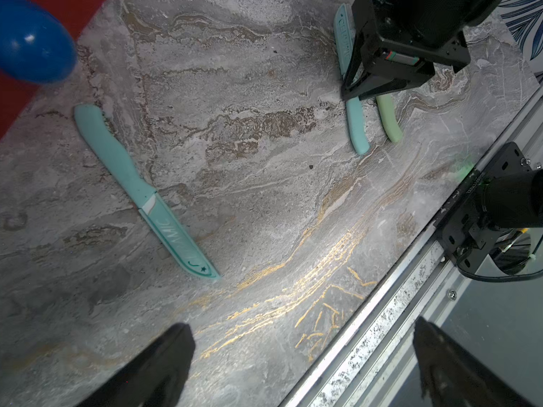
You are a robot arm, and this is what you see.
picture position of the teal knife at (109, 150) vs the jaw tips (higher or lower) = higher
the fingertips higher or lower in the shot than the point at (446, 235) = lower
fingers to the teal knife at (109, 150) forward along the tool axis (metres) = 0.13
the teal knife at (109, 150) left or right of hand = left
